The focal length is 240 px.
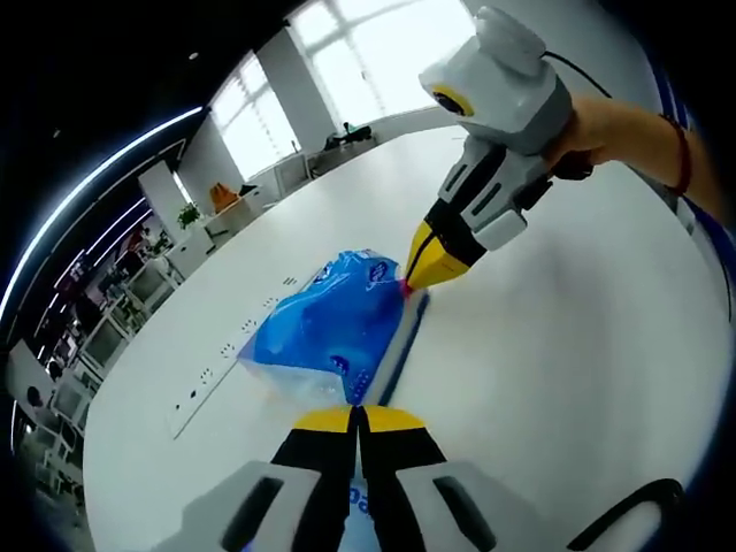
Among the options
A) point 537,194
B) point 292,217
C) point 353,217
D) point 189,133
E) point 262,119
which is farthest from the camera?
point 189,133

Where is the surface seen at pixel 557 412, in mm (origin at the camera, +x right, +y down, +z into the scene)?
(114, 71, 97)

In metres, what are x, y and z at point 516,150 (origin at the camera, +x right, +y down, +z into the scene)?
(0.086, -0.080, 0.100)

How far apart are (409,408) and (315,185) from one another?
91.4 centimetres

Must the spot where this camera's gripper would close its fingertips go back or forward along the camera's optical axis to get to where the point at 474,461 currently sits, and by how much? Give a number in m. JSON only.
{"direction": "back", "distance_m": 0.024}

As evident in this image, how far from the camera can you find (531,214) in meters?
0.246

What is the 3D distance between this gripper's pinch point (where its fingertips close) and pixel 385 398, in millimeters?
37

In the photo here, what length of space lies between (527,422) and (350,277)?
146mm

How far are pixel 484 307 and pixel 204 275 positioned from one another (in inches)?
27.10

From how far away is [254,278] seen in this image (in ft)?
1.288

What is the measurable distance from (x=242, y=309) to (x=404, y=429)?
0.315 metres

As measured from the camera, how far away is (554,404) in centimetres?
10.1

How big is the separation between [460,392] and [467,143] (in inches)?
7.05

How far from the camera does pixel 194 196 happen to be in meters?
4.589

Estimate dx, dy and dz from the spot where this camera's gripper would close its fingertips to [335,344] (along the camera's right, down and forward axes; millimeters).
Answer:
(-14, -20, 14)

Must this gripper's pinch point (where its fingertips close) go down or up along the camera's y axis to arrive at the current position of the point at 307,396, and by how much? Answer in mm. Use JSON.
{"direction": "down", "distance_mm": 31}

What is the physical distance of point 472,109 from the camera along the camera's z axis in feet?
0.298

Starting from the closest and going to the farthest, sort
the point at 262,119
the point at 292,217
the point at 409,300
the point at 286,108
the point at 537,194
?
the point at 537,194 → the point at 409,300 → the point at 292,217 → the point at 286,108 → the point at 262,119

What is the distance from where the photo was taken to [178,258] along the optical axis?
2.110 m

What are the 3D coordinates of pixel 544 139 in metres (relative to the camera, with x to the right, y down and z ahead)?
(0.092, -0.078, 0.080)

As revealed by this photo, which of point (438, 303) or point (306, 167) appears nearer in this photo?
point (438, 303)

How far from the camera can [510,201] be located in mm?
113

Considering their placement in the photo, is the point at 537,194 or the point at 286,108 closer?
the point at 537,194

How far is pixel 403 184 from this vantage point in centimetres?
48.9

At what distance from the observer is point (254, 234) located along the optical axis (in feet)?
2.170

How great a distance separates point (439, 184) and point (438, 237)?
0.317 m

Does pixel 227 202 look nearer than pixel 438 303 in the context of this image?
No
